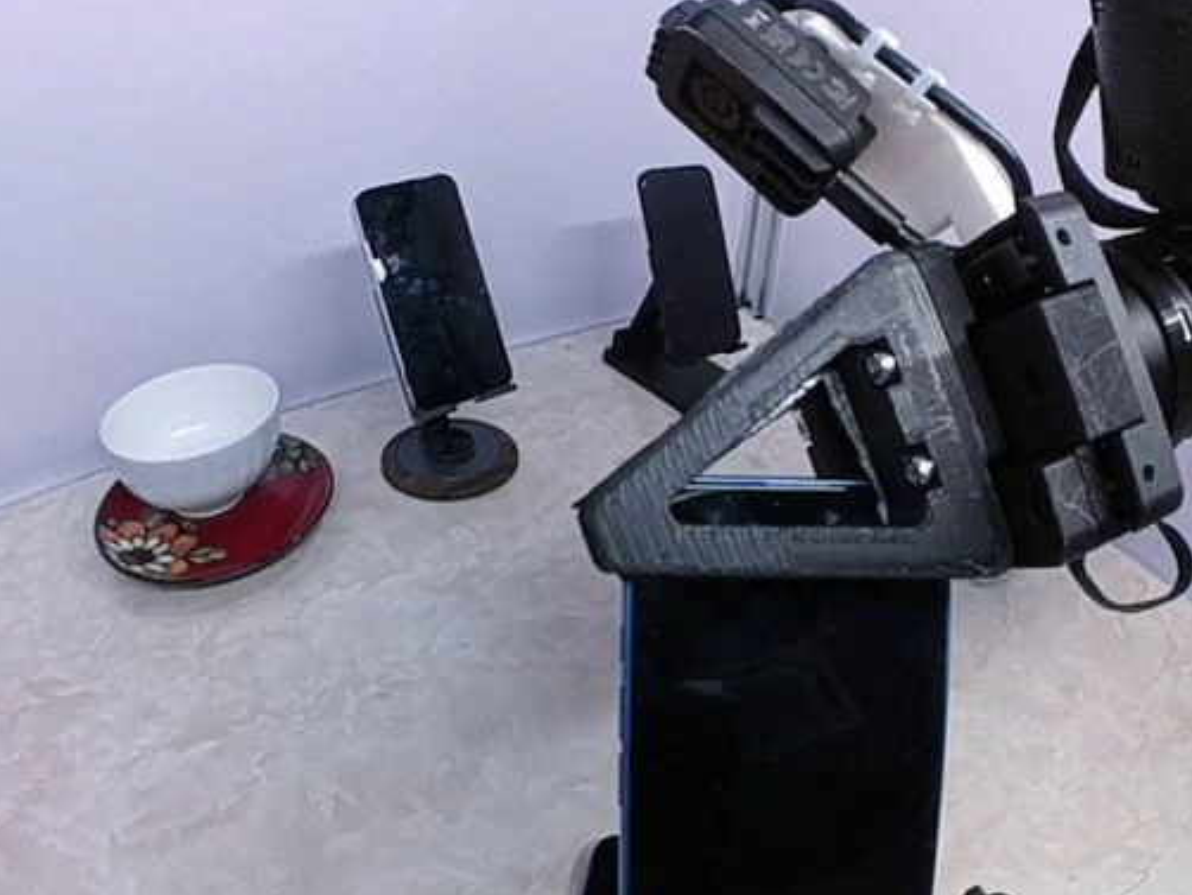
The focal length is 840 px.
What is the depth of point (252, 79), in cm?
48.0
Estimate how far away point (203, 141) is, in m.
0.484
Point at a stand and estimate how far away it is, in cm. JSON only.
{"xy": [442, 459], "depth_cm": 55.6}
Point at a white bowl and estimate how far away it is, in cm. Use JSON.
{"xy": [195, 414], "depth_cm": 51.2}
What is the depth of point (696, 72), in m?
0.167
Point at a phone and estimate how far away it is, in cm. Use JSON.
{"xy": [411, 224], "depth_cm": 48.1}
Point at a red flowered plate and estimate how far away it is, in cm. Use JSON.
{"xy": [153, 544], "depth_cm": 47.1}
